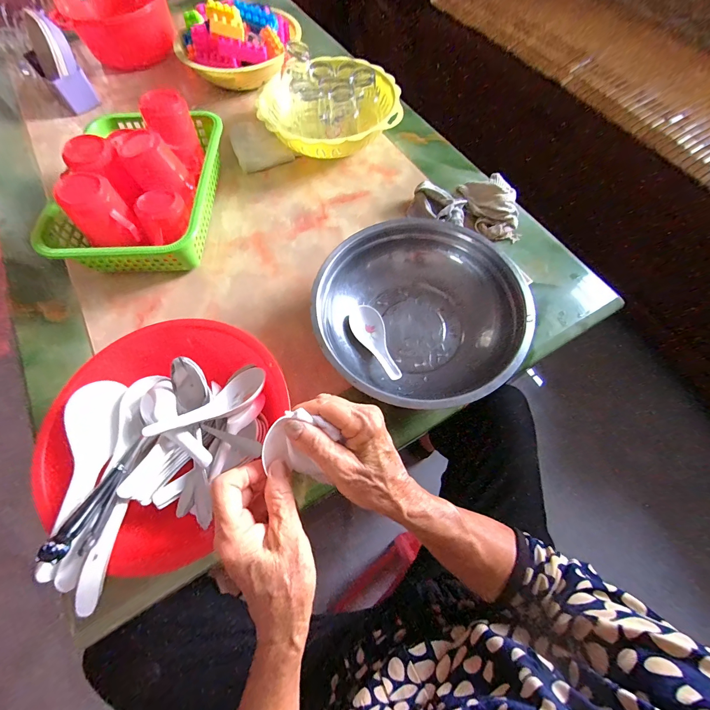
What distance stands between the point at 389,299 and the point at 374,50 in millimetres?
1203

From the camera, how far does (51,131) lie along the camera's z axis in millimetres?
683

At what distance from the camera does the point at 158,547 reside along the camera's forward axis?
31.7 cm

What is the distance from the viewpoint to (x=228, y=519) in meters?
0.224

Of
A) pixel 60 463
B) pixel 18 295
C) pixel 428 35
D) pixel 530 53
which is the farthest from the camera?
pixel 428 35

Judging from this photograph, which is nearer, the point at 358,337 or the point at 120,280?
the point at 358,337

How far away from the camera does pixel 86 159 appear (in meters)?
0.438

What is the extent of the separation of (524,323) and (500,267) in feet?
0.286

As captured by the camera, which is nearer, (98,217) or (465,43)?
(98,217)

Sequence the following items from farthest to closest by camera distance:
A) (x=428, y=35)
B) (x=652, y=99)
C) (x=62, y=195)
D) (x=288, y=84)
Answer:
(x=428, y=35) → (x=652, y=99) → (x=288, y=84) → (x=62, y=195)

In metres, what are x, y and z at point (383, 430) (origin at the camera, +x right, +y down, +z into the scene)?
(0.022, 0.059, 0.258)

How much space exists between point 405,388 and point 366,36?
1.378 meters

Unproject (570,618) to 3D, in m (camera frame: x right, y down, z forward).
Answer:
(0.163, 0.199, 0.250)

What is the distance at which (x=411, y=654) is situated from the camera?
29.5 cm

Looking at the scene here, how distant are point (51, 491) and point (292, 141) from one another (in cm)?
57.3

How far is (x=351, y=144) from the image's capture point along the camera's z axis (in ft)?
1.791

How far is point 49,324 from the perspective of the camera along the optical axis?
0.481 meters

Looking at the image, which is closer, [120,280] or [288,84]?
[120,280]

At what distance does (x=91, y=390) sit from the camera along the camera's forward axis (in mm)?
357

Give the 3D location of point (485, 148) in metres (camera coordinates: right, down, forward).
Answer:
(0.432, -0.684, 1.094)

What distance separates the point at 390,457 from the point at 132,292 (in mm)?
474

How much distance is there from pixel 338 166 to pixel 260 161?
142 millimetres

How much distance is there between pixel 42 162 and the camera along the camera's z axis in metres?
0.628
